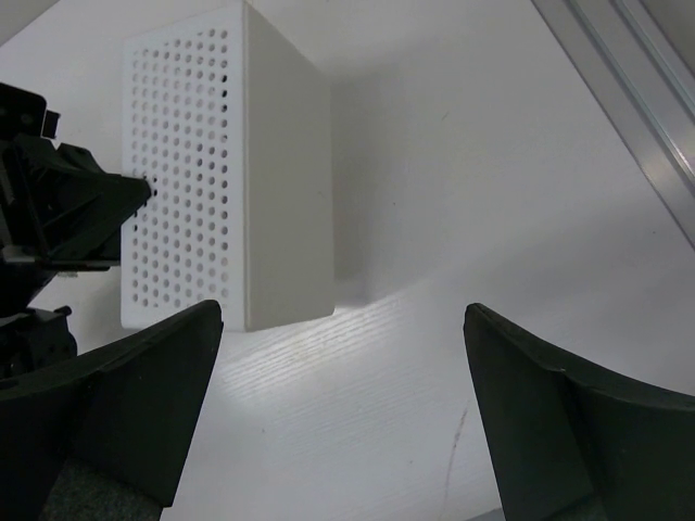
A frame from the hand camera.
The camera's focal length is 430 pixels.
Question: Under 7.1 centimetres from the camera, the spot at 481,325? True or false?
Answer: false

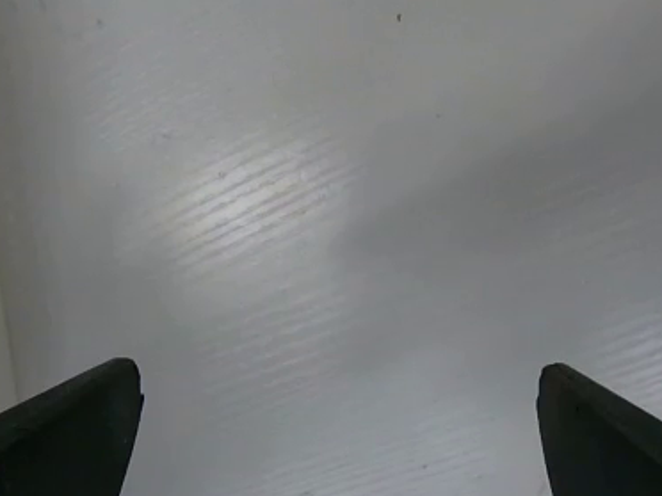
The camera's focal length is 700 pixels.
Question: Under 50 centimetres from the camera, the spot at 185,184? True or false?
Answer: true

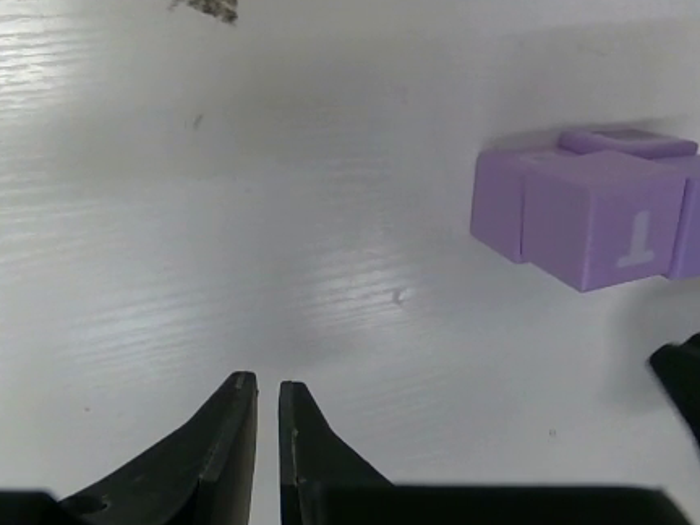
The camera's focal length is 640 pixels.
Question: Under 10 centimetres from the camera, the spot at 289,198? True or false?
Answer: false

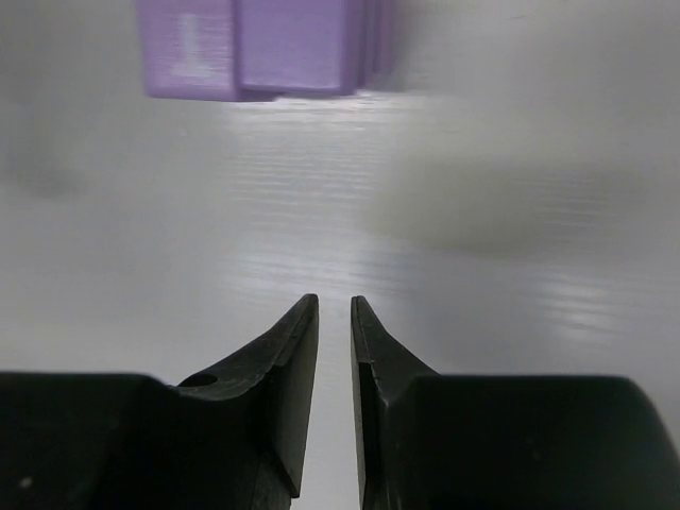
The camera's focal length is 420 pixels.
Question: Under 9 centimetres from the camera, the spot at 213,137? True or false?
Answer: false

